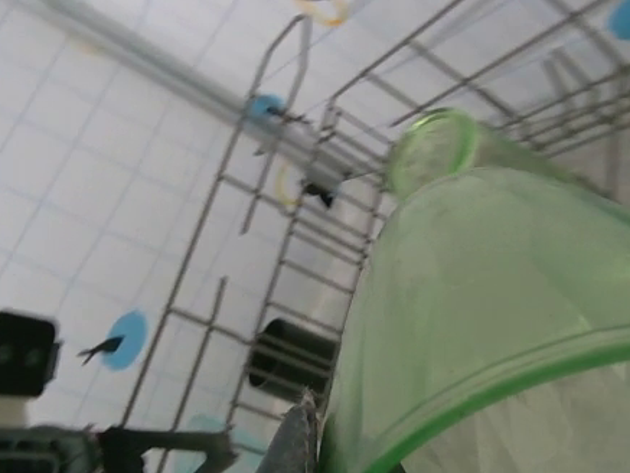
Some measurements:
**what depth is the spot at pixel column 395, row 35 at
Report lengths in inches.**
22.8

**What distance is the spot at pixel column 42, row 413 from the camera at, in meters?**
0.742

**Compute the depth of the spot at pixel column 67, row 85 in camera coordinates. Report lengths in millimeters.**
776

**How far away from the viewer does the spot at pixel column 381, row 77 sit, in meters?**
0.660

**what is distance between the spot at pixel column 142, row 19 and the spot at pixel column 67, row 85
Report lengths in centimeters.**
14.3

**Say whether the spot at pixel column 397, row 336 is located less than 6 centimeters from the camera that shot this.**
Nope

